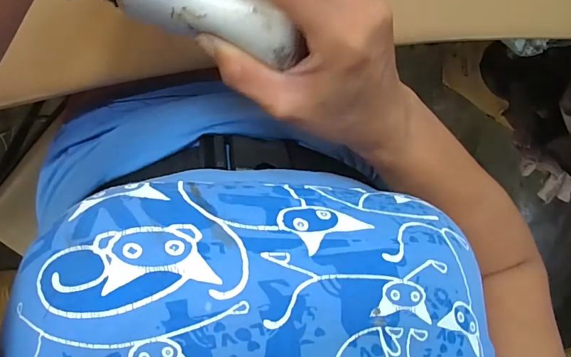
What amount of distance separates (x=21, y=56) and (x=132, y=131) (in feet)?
0.305

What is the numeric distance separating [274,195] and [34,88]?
0.577 ft

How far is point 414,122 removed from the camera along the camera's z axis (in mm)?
223

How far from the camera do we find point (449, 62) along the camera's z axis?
3.681ft

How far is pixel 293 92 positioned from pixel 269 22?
3.3cm

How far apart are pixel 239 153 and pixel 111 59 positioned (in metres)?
0.102

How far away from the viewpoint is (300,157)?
0.251 m

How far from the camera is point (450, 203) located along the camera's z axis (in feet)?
0.775

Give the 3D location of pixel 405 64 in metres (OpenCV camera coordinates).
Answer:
(0.312, -0.285, 1.053)

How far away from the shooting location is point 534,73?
0.772m

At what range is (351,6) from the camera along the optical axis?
0.156m

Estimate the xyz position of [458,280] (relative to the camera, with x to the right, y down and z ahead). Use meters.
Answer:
(0.085, 0.048, 0.194)

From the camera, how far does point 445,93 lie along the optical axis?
3.879ft

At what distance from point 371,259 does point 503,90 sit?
81.3cm

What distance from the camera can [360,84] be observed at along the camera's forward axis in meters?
0.175

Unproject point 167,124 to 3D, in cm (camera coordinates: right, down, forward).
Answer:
(-7.1, -3.3, 25.7)

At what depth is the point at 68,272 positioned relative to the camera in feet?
0.501
